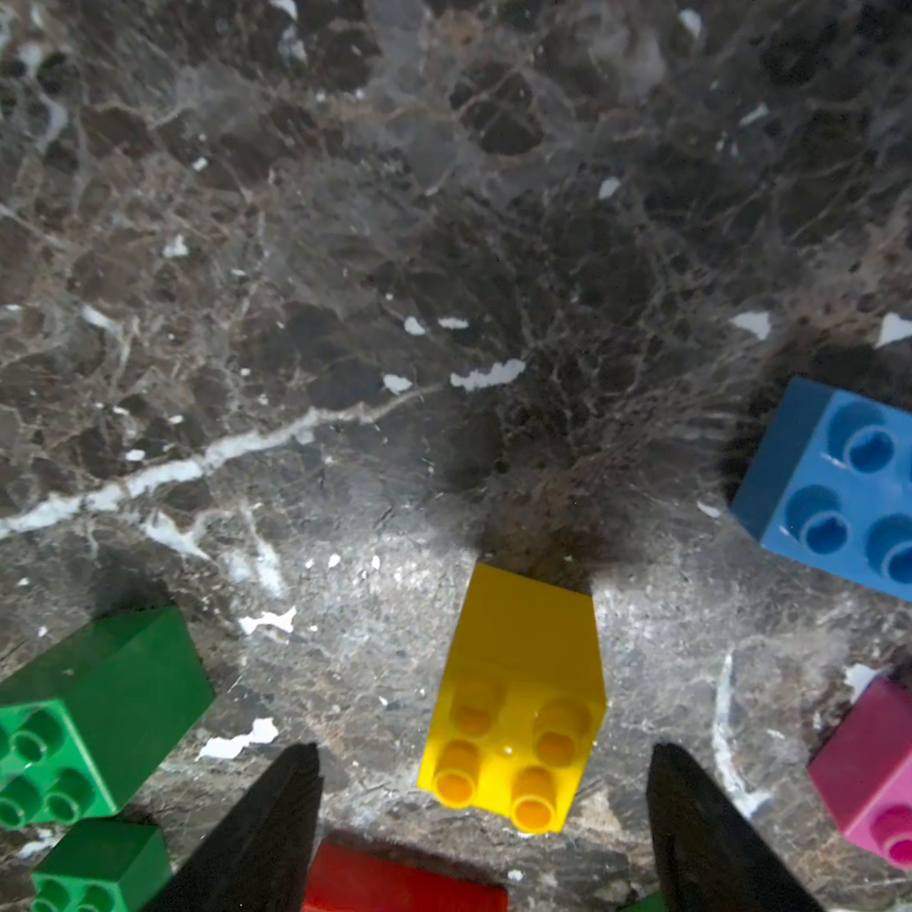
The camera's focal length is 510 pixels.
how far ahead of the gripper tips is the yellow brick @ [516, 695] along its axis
0.8 centimeters
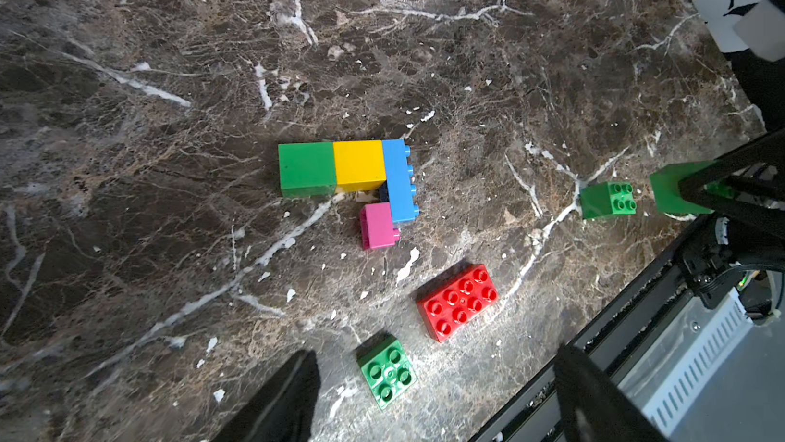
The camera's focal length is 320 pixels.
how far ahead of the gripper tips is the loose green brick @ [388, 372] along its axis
8.7 centimeters
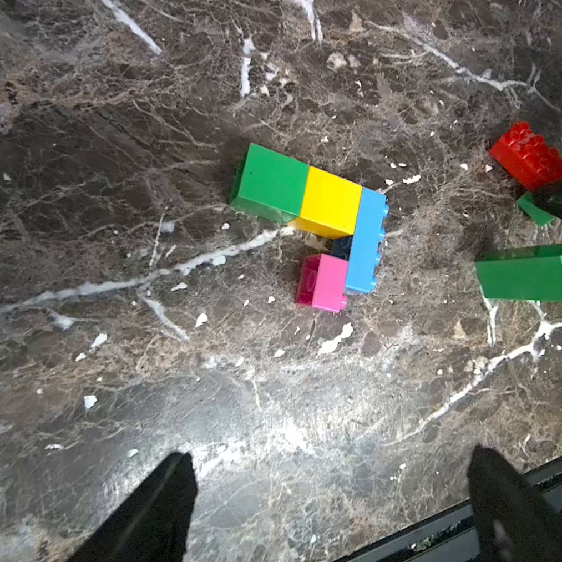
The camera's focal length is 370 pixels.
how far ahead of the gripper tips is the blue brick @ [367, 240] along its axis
15.9 centimeters
